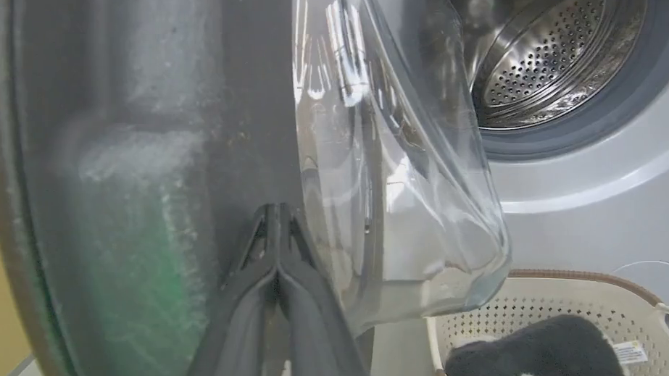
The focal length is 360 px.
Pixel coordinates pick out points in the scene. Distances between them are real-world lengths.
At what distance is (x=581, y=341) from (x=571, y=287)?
10.1 cm

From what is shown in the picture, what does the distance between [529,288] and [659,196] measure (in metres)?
0.212

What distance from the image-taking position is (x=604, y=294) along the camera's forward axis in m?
0.552

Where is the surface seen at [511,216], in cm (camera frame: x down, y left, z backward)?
(4.4, -26.5, -57.1)

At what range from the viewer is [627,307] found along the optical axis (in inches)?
20.91

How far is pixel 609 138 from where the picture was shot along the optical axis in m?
0.511

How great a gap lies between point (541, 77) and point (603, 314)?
0.359m

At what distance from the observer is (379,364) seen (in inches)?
24.82

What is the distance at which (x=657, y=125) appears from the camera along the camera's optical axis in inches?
19.40

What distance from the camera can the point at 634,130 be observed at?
0.501 m

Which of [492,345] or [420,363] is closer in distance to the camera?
[492,345]

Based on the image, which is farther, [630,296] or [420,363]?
[420,363]

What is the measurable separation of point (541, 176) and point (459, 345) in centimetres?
29.9

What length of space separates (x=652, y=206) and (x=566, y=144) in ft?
0.489

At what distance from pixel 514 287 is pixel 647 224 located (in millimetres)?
200

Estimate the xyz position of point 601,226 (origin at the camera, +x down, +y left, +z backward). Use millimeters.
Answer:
(56, -387, -557)

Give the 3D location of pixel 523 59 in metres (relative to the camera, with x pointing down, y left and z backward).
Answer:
(-0.175, -0.255, -0.514)

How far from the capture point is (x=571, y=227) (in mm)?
566

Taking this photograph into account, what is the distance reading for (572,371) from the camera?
1.515 feet

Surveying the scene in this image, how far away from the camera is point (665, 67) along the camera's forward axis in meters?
0.458
